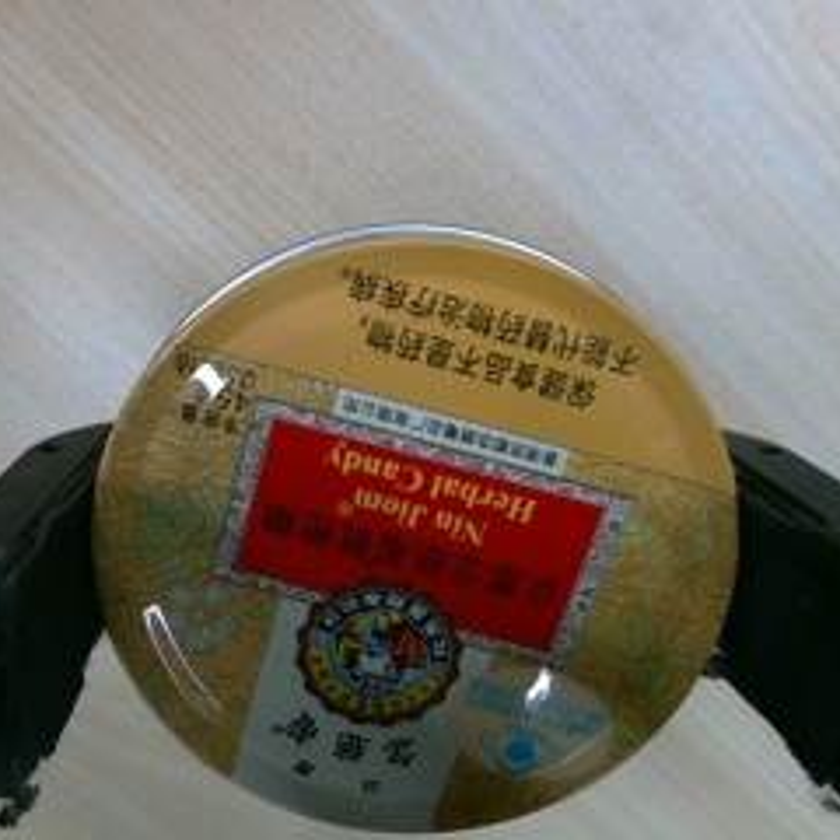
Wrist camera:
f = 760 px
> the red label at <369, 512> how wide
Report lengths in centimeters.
1.2 cm
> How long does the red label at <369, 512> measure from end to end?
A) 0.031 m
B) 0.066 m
A)
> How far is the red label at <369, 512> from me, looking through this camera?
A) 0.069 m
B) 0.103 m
A)
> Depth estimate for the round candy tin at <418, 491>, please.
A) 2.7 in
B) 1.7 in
A)
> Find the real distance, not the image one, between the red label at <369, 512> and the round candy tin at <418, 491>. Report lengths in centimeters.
0.5 cm
